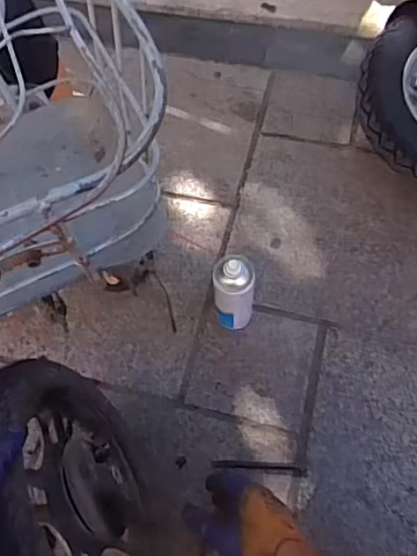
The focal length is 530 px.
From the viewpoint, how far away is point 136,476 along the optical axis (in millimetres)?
770

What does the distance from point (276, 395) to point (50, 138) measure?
1.872ft

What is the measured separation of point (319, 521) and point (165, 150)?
2.500ft

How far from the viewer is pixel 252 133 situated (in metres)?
1.16

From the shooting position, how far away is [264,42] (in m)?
1.32

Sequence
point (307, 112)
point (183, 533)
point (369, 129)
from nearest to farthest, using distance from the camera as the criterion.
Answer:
point (183, 533), point (369, 129), point (307, 112)

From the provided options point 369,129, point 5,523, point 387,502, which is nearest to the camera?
point 5,523

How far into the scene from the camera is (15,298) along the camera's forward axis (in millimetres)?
390

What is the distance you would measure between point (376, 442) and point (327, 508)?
12.8 cm

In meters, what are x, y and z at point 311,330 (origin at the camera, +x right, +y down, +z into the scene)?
(0.183, 0.092, 0.943)

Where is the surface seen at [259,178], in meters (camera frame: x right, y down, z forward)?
(0.106, -0.210, 1.106)

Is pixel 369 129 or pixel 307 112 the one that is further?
pixel 307 112

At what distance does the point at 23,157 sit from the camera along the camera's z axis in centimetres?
51.3

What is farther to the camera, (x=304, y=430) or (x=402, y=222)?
(x=402, y=222)

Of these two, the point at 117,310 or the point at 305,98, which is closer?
the point at 117,310

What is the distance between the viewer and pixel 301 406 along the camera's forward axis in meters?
0.88

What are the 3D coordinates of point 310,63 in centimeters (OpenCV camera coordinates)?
(24.3, -51.4, 125.9)

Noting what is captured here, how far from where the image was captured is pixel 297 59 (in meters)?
1.28

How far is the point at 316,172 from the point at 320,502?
2.067 ft

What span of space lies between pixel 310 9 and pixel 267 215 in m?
0.66

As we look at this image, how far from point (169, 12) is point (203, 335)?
0.93 m

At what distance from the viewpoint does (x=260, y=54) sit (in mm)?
1293

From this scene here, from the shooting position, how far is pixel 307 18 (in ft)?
4.43
